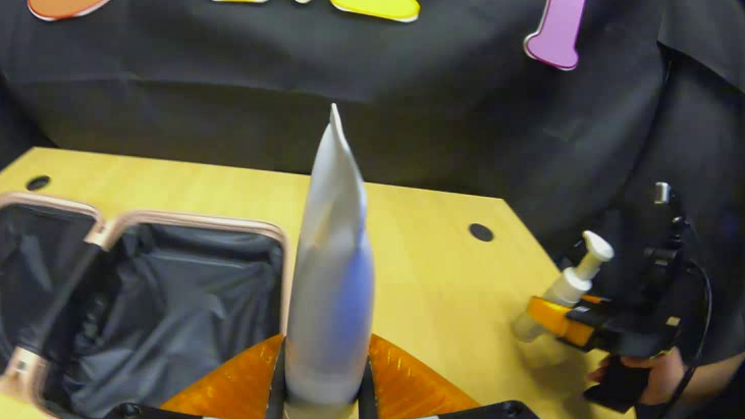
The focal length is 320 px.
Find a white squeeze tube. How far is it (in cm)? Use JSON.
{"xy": [328, 324], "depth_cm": 8.9}
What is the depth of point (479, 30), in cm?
41.1
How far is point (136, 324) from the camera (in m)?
0.26
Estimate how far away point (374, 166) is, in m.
0.57
